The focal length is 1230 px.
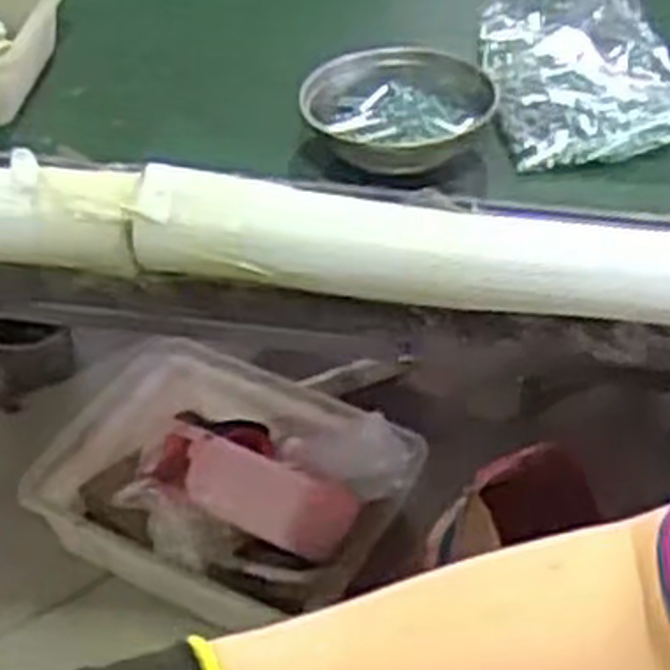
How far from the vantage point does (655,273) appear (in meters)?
0.879

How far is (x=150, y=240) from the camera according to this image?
91.9 cm

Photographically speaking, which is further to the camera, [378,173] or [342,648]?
[378,173]

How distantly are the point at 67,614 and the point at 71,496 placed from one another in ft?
0.571

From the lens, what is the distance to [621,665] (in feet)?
1.222

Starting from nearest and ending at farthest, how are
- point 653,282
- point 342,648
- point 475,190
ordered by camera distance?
1. point 342,648
2. point 653,282
3. point 475,190

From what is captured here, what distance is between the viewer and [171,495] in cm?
166.8

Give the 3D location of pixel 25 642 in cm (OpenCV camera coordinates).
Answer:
(-43.0, 42.7, 176.2)

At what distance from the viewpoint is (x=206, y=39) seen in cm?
124.6

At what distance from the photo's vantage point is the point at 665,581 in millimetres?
374

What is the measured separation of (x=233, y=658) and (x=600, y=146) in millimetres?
711

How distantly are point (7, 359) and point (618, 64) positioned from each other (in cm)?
131.2

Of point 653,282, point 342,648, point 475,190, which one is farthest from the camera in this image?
point 475,190

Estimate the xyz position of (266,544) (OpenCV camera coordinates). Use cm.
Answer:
(-9.1, 28.0, 167.8)

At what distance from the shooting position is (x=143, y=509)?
169.0 centimetres

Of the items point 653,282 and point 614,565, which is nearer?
point 614,565

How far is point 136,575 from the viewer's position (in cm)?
175.1

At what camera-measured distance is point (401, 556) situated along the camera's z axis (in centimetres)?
167.8

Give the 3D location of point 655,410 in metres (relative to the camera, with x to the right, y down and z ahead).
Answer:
(0.497, 0.116, 1.896)

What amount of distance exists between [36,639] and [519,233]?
3.770 ft

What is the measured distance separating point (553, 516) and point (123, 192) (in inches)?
33.29

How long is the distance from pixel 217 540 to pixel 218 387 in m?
0.382

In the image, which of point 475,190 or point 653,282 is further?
point 475,190
